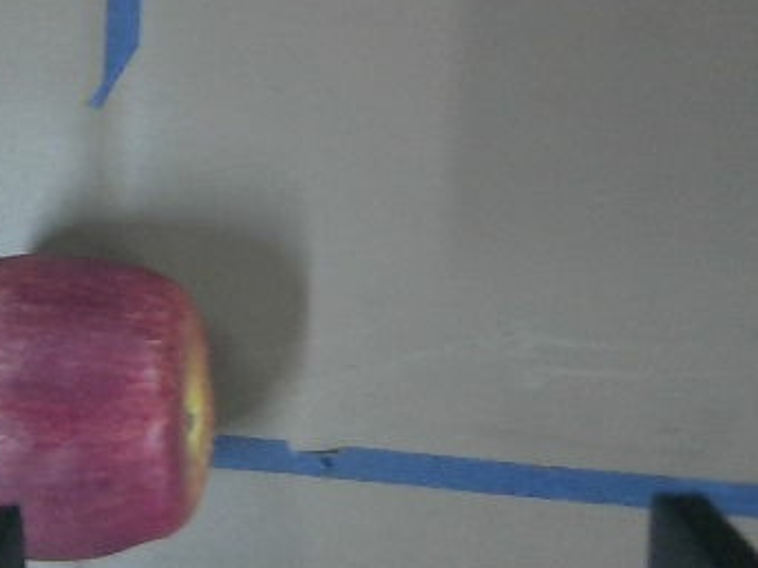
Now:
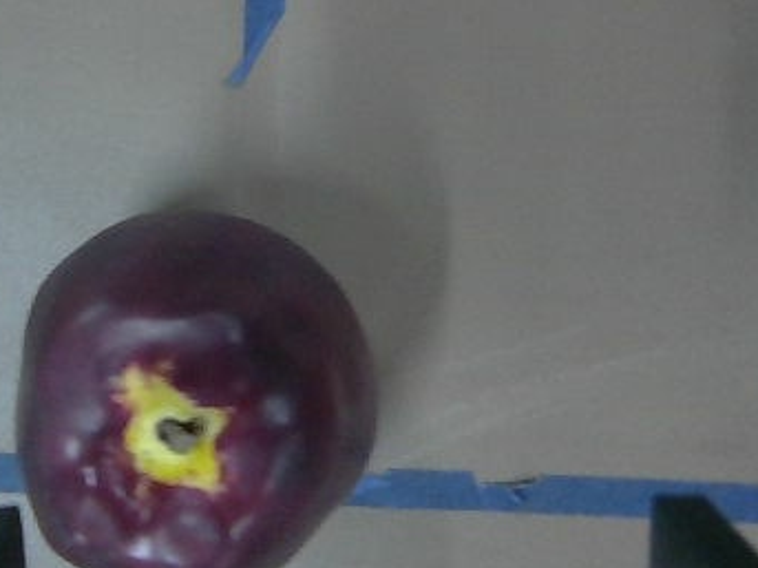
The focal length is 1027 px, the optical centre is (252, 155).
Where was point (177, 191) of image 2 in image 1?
[47, 194]
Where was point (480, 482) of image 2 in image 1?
[293, 450]
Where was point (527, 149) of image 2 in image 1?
[342, 171]
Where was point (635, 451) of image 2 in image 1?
[425, 431]
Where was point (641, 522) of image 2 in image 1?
[430, 490]
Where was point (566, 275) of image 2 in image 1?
[372, 279]
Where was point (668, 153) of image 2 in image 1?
[462, 180]
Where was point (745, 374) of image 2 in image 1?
[521, 371]
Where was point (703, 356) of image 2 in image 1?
[486, 354]
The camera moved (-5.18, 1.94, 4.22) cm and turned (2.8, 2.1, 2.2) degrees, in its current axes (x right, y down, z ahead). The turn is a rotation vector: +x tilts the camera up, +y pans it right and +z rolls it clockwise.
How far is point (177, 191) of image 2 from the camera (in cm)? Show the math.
In image 1: (47, 194)
Lens distortion: small
Corrected for the turn = (47, 194) rotated by (-2.8, -2.1, -2.2) degrees = (9, 254)
Parallax in x = 9 - 177 = -168 px
Pixels from centre = 9 - 252 = -243 px
Depth = (focal length * move right - pixels from centre * move ahead) / parallax = (1027 * (-5.18) - (-243) * 4.22) / (-168) = (-5319.86 - (-1025.46)) / (-168) = -4294.4 / (-168) = 25.6 cm
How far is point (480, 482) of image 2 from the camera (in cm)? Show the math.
In image 1: (293, 450)
Lens distortion: small
Corrected for the turn = (293, 450) rotated by (-2.8, -2.1, -2.2) degrees = (268, 504)
Parallax in x = 268 - 480 = -212 px
Pixels from centre = 268 - 252 = 16 px
Depth = (focal length * move right - pixels from centre * move ahead) / parallax = (1027 * (-5.18) - 16 * 4.22) / (-212) = (-5319.86 - 67.52) / (-212) = -5387.38 / (-212) = 25.4 cm
